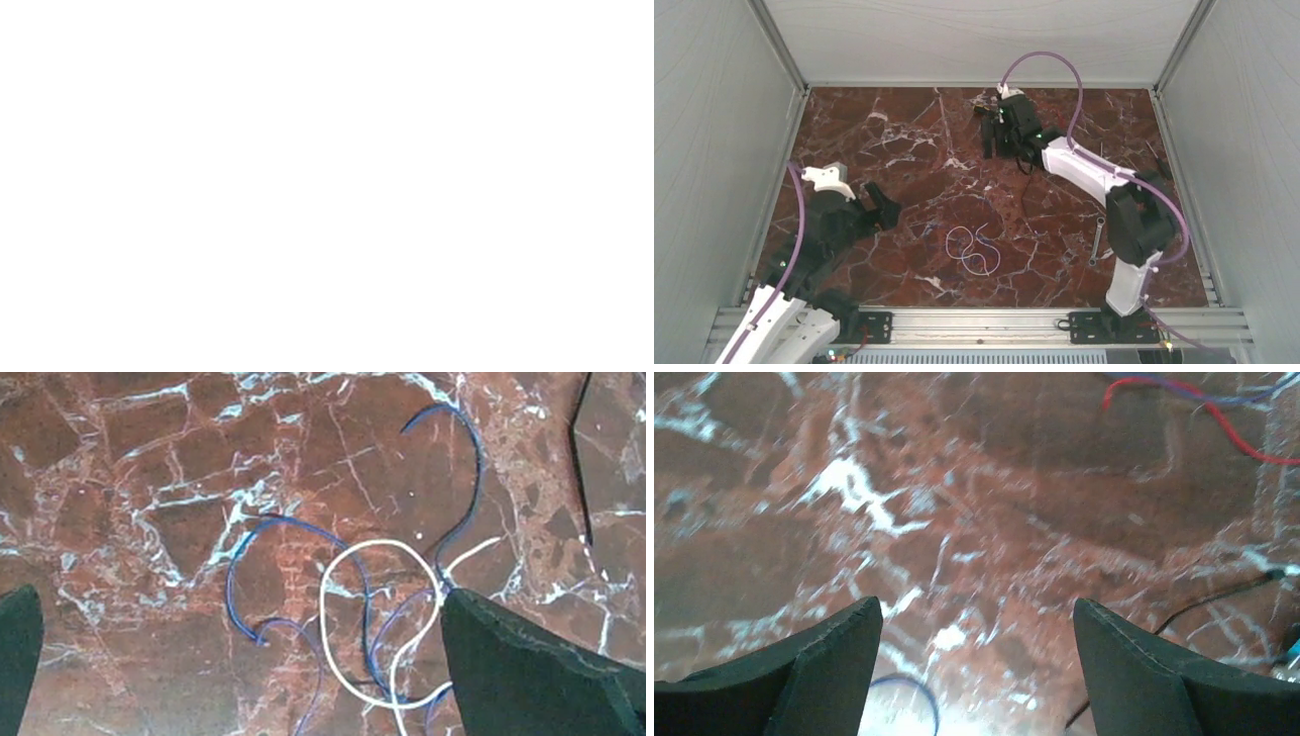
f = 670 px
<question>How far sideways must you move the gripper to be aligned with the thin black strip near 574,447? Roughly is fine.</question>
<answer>23 cm to the right.</answer>
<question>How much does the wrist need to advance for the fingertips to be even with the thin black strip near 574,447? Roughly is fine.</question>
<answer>24 cm.</answer>
